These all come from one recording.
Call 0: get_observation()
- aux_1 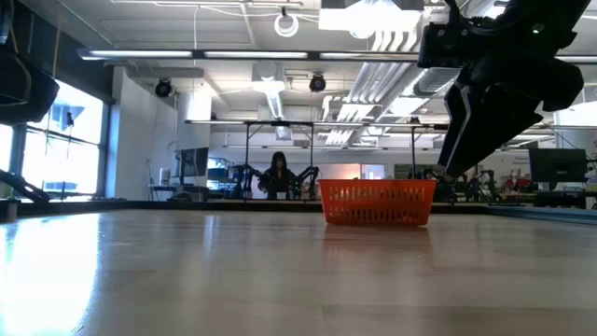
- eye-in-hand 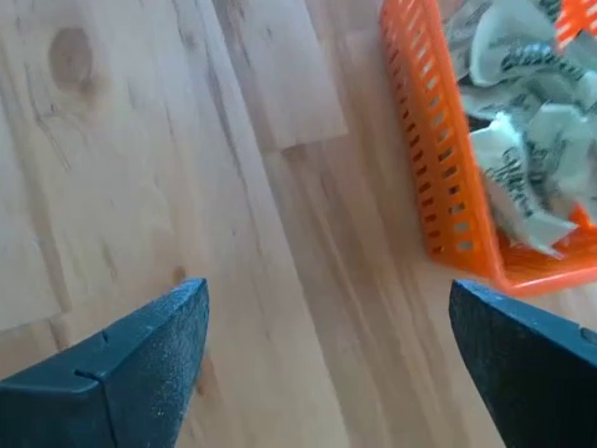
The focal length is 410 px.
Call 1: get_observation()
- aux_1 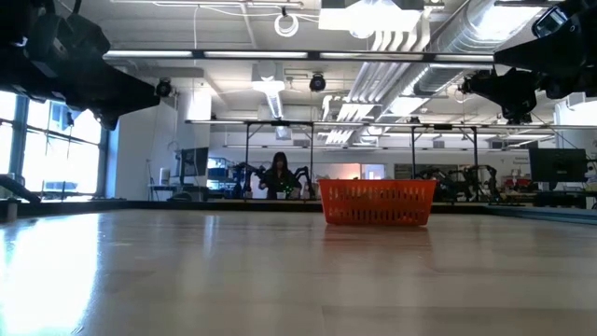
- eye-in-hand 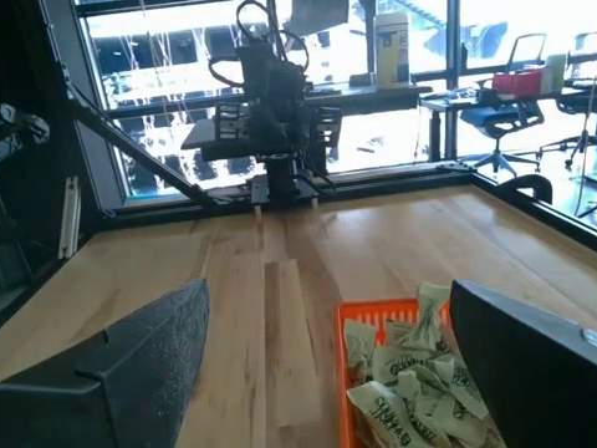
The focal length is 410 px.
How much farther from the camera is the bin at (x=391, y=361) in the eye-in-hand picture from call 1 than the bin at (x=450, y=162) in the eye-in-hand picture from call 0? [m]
0.148 m
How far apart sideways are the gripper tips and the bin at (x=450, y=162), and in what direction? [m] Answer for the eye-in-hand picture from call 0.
0.047 m to the right
